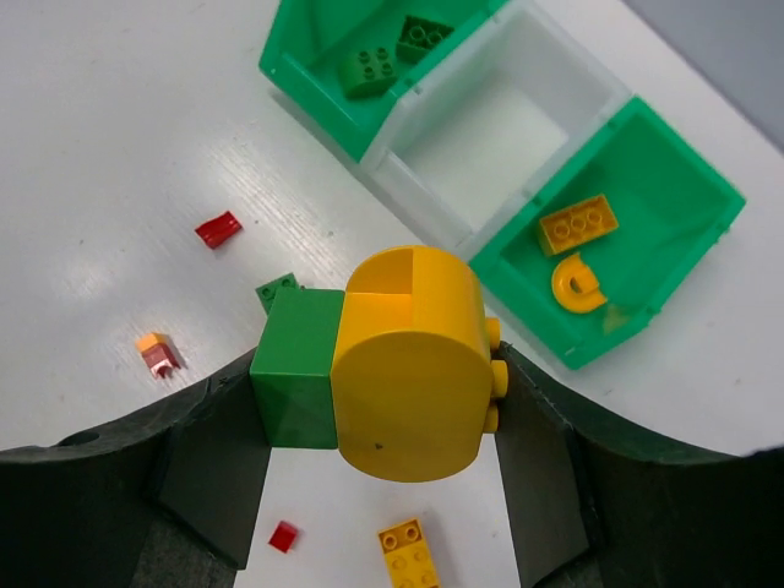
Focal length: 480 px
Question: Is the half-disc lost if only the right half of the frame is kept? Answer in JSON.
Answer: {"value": "no"}

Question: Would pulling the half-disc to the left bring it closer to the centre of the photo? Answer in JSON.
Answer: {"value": "yes"}

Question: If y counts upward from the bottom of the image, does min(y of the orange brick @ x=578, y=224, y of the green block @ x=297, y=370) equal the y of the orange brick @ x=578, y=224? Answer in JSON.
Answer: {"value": "no"}

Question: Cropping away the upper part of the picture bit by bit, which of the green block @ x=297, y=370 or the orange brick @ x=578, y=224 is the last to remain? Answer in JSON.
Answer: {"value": "the green block"}

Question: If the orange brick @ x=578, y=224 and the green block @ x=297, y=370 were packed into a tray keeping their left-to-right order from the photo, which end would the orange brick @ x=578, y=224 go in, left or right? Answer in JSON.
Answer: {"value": "right"}

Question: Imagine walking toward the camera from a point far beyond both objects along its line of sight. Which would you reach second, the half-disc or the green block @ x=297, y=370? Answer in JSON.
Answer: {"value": "the green block"}

